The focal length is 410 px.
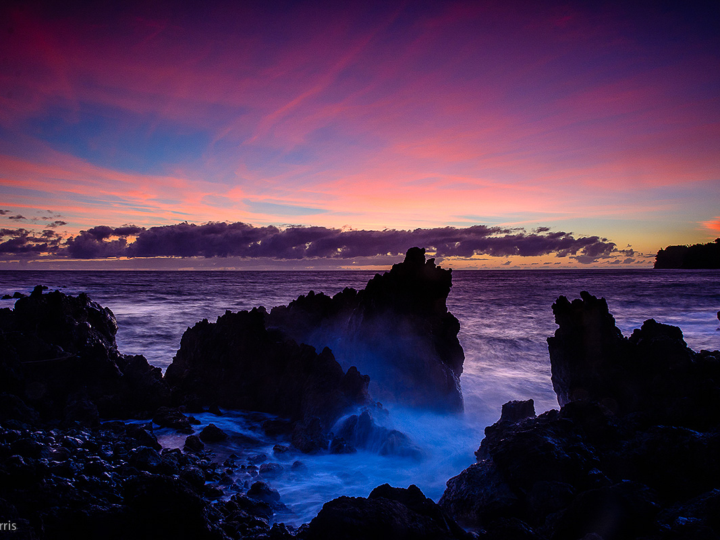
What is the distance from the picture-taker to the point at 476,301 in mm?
52290

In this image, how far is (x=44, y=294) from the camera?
37.0ft

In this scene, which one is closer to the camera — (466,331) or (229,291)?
(466,331)

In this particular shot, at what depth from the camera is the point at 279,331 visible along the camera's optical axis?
12.4m

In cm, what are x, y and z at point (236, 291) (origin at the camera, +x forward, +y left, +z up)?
(6307, 1920, -350)

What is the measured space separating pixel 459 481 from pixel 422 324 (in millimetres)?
6051

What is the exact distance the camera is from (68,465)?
17.6 ft

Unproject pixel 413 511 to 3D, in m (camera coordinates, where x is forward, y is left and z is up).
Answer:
(4.23, -0.55, -2.50)

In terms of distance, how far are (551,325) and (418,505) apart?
97.0 ft

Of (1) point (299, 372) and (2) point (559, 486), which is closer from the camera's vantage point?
(2) point (559, 486)

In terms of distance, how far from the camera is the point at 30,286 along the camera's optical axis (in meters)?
69.9

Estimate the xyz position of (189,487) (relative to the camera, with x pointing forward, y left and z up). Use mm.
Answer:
(4403, 1851, -2372)

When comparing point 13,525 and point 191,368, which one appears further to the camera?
point 191,368

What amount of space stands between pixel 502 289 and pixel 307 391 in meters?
71.7

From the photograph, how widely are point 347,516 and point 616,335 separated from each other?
25.7 feet

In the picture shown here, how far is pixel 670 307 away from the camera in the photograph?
137 feet

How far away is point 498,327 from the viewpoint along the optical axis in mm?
29099

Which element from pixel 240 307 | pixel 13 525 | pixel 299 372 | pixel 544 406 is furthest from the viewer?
pixel 240 307

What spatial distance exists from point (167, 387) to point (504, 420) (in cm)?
850

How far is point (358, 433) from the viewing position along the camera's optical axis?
356 inches

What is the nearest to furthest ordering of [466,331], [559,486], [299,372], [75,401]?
[559,486]
[75,401]
[299,372]
[466,331]

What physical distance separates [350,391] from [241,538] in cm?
566

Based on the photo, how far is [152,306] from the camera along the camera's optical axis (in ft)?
128
